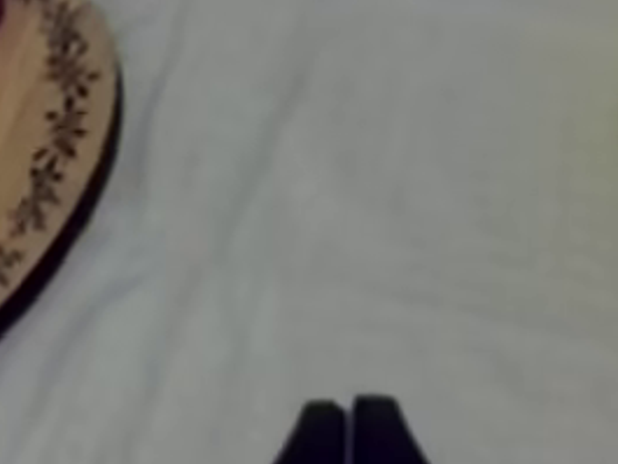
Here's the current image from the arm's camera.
Tell me the distance between the camera and the spot at (267, 406). (Unit: inches) -> approx. 11.3 in
Give me the depth of the spot at (33, 264). (Unit: inches) -> approx. 12.3 in
Could you tell me how far apart the spot at (446, 276) and the spot at (367, 218) really are? (Unit: inches) -> approx. 1.5 in
The spot at (446, 276): less than 30 in from camera? -> yes
